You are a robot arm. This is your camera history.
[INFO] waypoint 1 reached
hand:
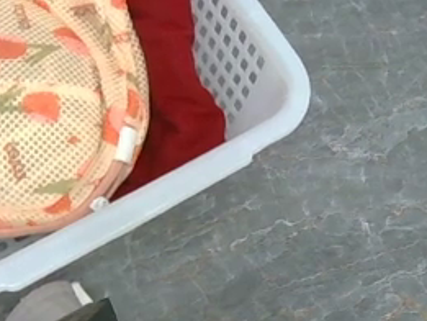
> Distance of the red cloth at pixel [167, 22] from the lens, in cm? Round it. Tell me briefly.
I'd say 42 cm.
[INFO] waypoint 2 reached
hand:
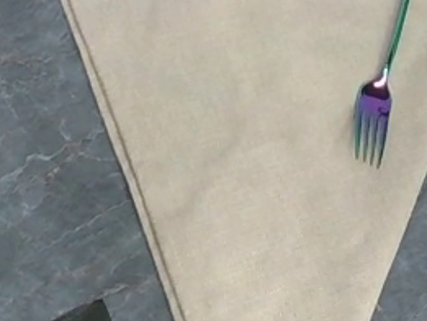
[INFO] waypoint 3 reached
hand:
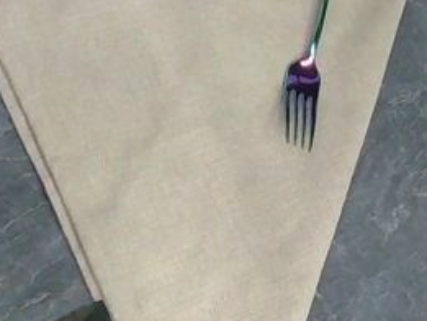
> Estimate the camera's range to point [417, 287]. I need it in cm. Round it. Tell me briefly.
Maybe 41 cm.
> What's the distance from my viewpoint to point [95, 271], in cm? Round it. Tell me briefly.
It's 34 cm away.
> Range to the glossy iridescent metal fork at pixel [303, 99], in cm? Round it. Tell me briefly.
40 cm or so.
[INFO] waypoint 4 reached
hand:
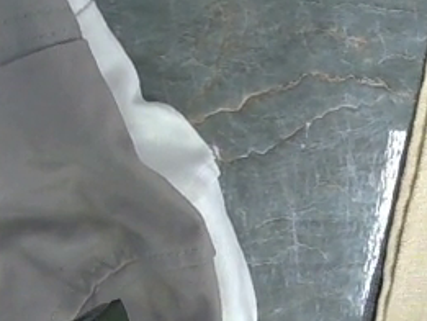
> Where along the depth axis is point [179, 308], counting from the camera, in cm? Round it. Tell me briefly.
Somewhere near 22 cm.
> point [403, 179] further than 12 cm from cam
Yes.
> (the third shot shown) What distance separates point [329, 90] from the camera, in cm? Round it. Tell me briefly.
Maybe 40 cm.
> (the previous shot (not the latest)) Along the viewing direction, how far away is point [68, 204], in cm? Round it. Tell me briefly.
It's roughly 35 cm from the lens.
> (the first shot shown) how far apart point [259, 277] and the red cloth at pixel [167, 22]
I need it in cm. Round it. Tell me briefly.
18 cm or so.
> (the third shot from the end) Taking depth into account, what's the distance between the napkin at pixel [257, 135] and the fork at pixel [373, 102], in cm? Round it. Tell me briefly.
approx 8 cm
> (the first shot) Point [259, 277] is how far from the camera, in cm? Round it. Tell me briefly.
That's 43 cm.
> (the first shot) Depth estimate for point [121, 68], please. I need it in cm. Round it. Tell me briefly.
That's 43 cm.
